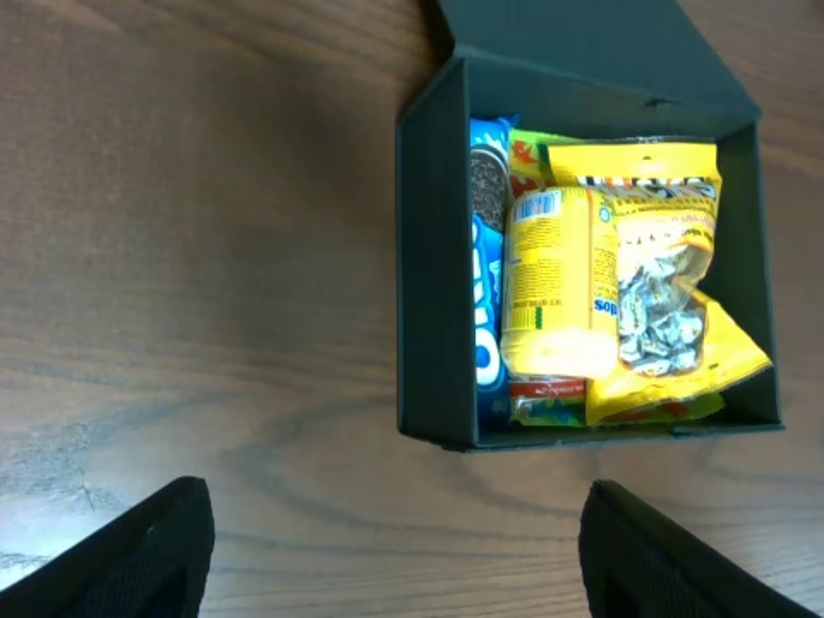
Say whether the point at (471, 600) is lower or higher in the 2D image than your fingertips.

The point at (471, 600) is lower in the 2D image.

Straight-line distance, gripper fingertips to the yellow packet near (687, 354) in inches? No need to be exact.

Distance from the fingertips to the yellow packet near (687, 354): 11 inches.

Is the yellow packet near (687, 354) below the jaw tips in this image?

No.

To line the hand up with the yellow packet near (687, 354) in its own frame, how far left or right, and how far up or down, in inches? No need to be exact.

Move the gripper 6 inches right and 3 inches down.

